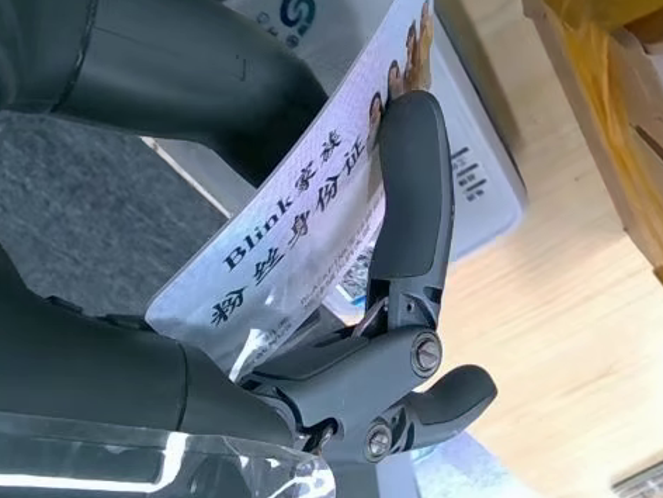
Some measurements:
<question>How much further away from here is point 59,228 than point 349,42?
[1] 0.53 meters [2] 3.29 meters [3] 0.97 meters [4] 1.79 meters</question>
<answer>3</answer>
<question>What is the depth value of point 548,384?
[1] 0.16 meters [2] 0.36 meters [3] 0.24 meters</question>
<answer>2</answer>
<question>Tell me the distance from the camera to point 113,237.
[1] 0.45 meters [2] 1.87 meters [3] 0.72 meters [4] 1.16 meters</question>
<answer>4</answer>
<question>Find the distance between point 349,42 and point 548,384.
[1] 0.85 meters [2] 0.27 meters [3] 0.16 meters [4] 0.48 meters</question>
<answer>2</answer>
<question>Does point 62,176 sit beyond the 2 meters mark from the camera?
[1] Yes [2] No</question>
<answer>2</answer>
<question>Which one is more in the foreground, point 645,457 or point 107,213?
[1] point 107,213 [2] point 645,457</question>
<answer>2</answer>
